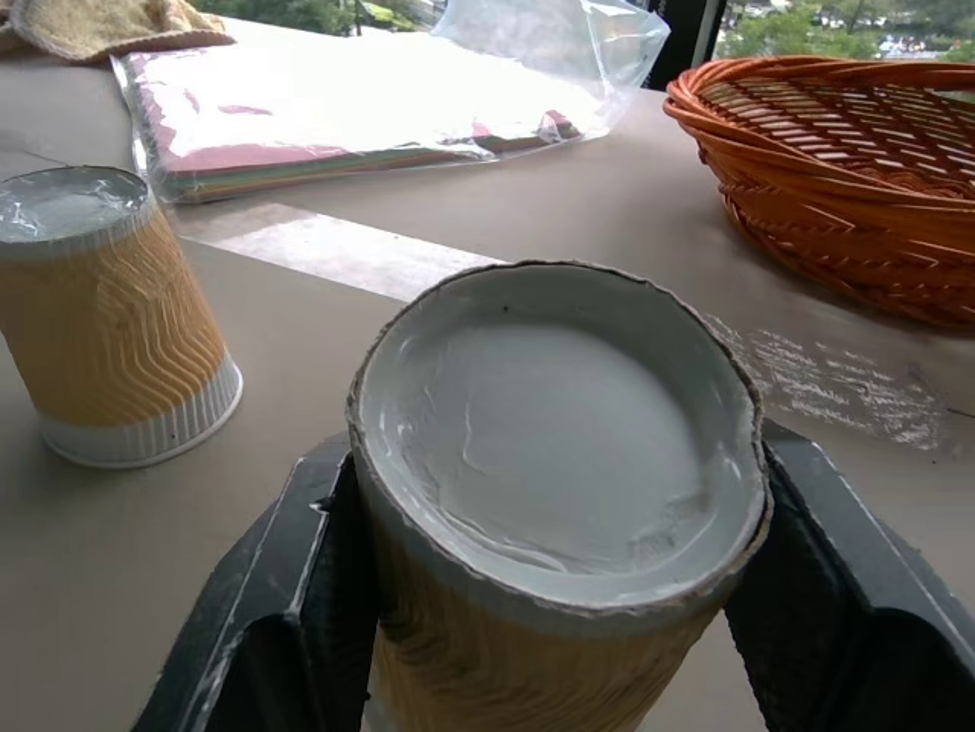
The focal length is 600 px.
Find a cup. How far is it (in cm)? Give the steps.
Location: (124, 362)
Endpoints: (47, 169), (163, 459)
Apparent size = sqrt((163 - 47)^2 + (459 - 169)^2) = 312 px
True size ≈ 9.5 cm
Depth = focal length * true size / apparent size = 600 * 9.5 / 312 = 18.3 cm
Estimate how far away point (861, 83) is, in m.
0.354
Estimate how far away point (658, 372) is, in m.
0.078
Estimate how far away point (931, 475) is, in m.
0.209
